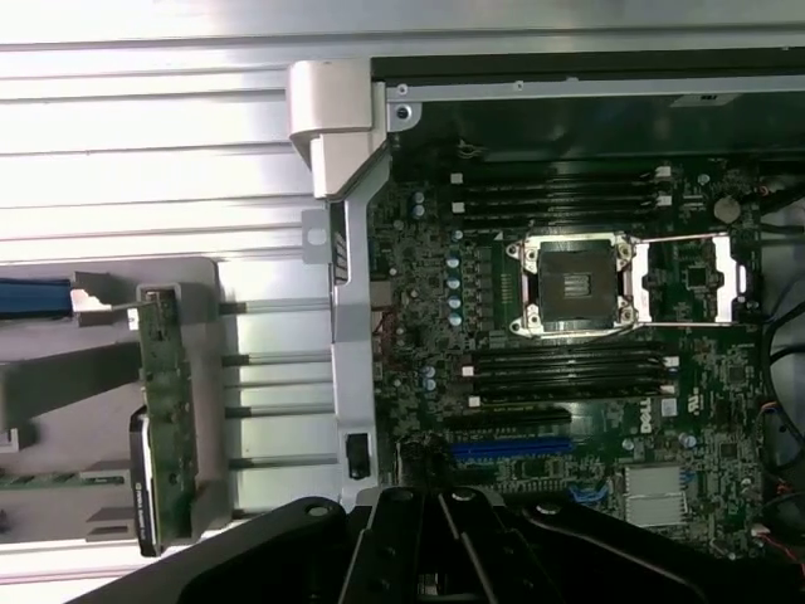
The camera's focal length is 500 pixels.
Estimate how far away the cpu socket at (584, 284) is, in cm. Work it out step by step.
True size ≈ 7.8 cm
Opposite edges: (522, 287), (630, 283)
Size in the image = √((630 - 522)² + (287 - 283)²) = 108 px
Depth = focal length × true size / size in the image = 500 × 7.8 / 108 = 36.1 cm
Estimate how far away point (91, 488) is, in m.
0.37
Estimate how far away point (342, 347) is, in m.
0.21
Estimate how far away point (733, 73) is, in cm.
21.2
